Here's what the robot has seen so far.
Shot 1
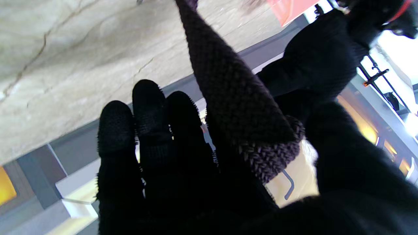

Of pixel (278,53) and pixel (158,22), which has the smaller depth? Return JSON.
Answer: {"value": "pixel (158,22)"}
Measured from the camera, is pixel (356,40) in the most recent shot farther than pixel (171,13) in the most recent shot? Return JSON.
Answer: {"value": false}
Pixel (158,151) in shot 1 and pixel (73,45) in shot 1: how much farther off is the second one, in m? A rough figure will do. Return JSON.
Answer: {"value_m": 0.10}
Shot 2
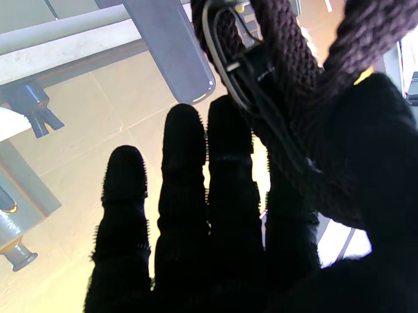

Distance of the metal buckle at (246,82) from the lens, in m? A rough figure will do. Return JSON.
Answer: {"value_m": 0.09}
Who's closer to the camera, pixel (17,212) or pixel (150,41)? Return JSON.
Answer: {"value": "pixel (17,212)"}
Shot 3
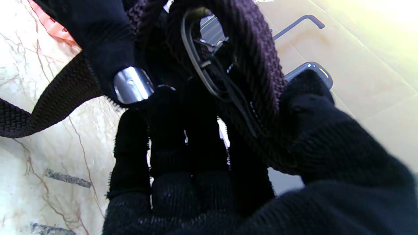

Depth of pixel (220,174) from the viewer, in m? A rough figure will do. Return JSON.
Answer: {"value_m": 0.10}
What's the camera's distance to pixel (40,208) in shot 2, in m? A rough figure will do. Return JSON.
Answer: {"value_m": 0.26}
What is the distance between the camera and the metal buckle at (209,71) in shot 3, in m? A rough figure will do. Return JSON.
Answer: {"value_m": 0.09}
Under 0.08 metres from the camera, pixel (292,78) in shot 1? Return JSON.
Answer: {"value": false}
